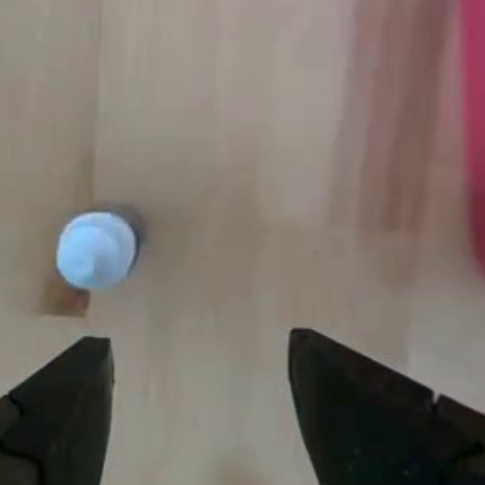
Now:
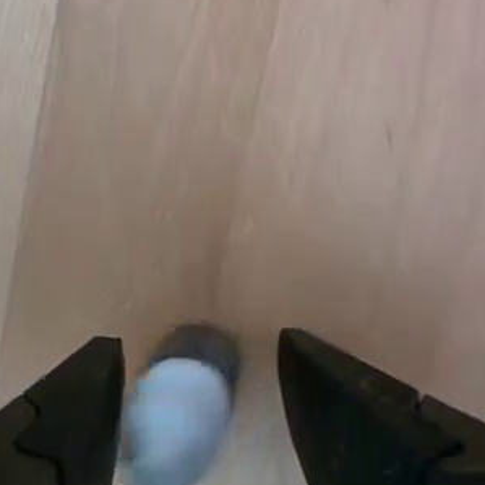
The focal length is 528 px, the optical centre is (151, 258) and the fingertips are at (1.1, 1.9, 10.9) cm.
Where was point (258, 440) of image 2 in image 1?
[142, 306]
